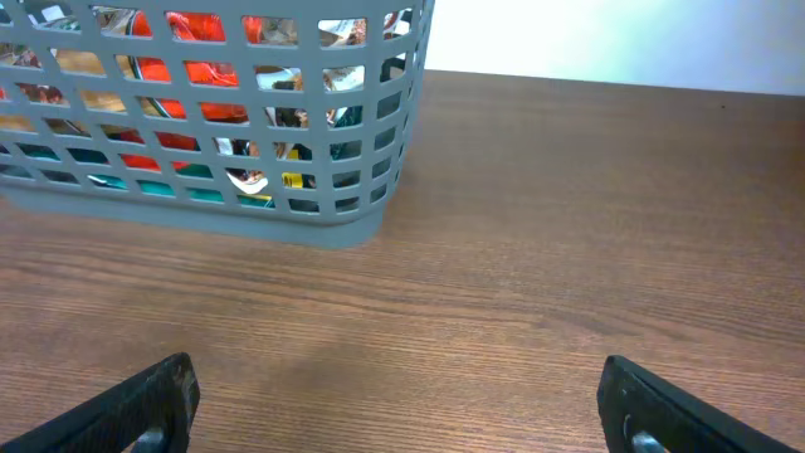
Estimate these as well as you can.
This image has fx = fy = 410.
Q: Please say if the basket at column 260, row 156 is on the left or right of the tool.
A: My answer: left.
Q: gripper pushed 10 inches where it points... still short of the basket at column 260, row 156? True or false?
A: False.
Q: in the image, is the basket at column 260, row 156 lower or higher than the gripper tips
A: In the image, the basket at column 260, row 156 appears higher than the gripper tips.
